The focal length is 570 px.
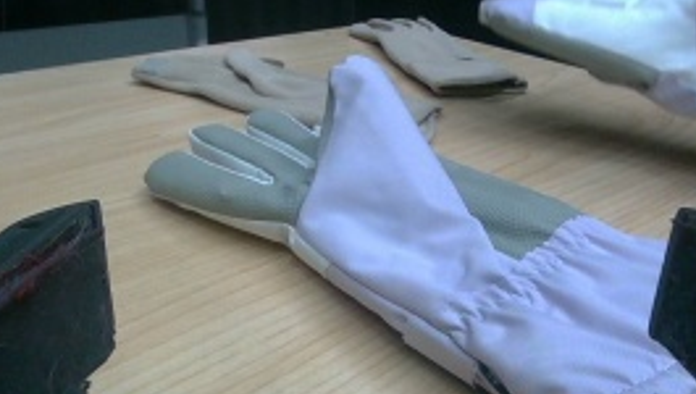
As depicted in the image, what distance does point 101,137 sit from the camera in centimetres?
34.3

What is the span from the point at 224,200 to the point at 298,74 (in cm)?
21.9

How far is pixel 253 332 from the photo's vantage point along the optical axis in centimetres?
19.7

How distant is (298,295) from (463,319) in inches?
2.66

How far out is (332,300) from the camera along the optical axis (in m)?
0.214

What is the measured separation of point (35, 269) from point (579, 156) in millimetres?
338

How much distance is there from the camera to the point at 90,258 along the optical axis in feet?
0.269

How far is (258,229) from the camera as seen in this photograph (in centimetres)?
24.0

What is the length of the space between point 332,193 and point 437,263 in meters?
0.052

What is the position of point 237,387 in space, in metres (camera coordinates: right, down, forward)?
(-0.034, 0.059, 0.174)

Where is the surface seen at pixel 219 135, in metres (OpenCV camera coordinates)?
(-0.066, -0.031, 0.290)

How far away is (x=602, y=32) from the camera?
1.068 ft

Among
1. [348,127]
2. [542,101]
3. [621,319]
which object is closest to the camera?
[621,319]

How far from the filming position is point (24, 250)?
70mm

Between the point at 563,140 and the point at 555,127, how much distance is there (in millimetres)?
22

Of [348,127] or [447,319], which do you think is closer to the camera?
[447,319]

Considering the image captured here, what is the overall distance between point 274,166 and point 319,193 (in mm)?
44

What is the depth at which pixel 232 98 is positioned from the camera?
0.396 meters

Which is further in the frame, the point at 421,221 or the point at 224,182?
the point at 224,182

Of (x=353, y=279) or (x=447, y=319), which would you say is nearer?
(x=447, y=319)

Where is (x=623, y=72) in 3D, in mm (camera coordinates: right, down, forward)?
(152, -69, 319)

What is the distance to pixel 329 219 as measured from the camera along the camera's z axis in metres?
0.218

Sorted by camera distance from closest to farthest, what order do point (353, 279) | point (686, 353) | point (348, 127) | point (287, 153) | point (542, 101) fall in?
point (686, 353), point (353, 279), point (348, 127), point (287, 153), point (542, 101)
